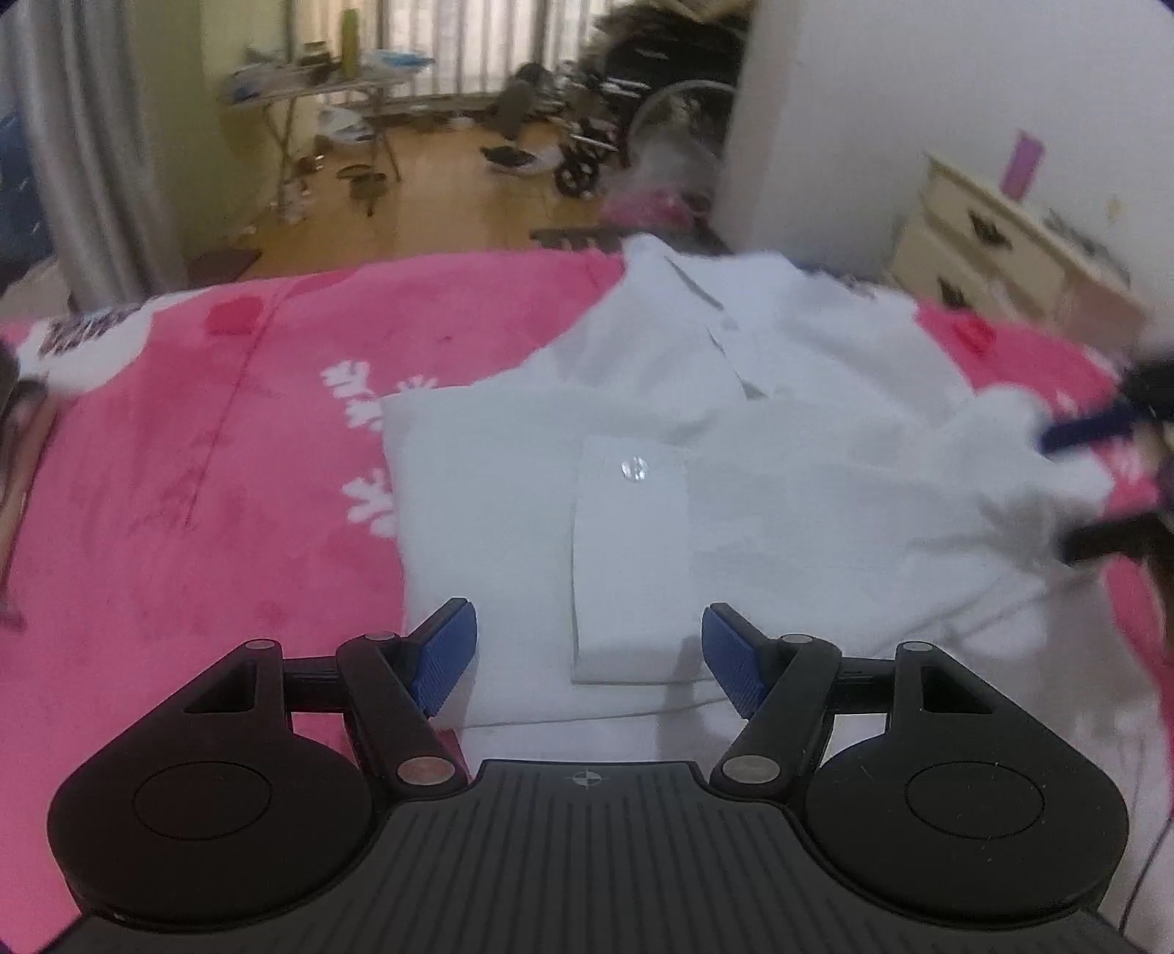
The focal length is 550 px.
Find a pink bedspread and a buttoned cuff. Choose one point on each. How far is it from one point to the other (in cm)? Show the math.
Pink bedspread: at (206, 470), depth ≈ 22.2 cm
Buttoned cuff: at (632, 558), depth ≈ 20.1 cm
Offset across the image ≈ 20.6 cm
Depth offset = 22.2 − 20.1 = 2.1 cm
Total distance = √(offset across the image² + depth offset²) = √(20.6² + 2.1²) = 20.7 cm
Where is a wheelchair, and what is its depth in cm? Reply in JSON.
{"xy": [624, 125], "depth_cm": 141.4}
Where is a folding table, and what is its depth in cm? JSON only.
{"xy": [321, 88], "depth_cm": 109.0}
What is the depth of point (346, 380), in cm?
26.8
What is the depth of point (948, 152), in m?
1.011
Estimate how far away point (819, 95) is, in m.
0.965
